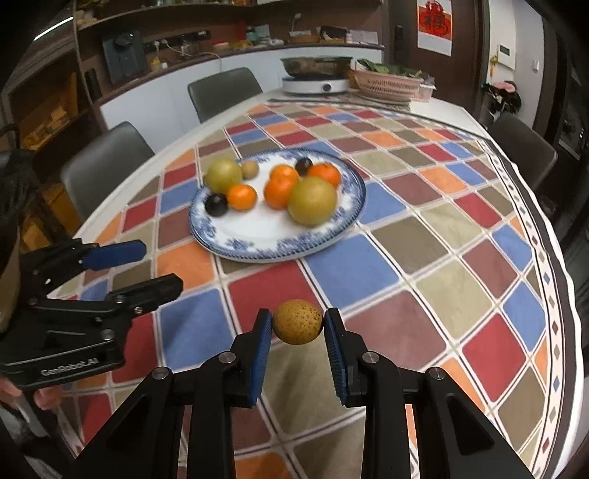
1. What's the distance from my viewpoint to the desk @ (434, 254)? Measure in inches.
About 8.0 in
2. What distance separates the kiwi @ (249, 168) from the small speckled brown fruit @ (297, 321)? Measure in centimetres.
About 24.6 cm
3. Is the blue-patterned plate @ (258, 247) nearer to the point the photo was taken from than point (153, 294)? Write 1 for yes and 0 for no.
0
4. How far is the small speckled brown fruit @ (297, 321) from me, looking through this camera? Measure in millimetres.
About 112 mm
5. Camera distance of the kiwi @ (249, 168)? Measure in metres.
About 0.294 m
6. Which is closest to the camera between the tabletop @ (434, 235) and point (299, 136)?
The tabletop @ (434, 235)
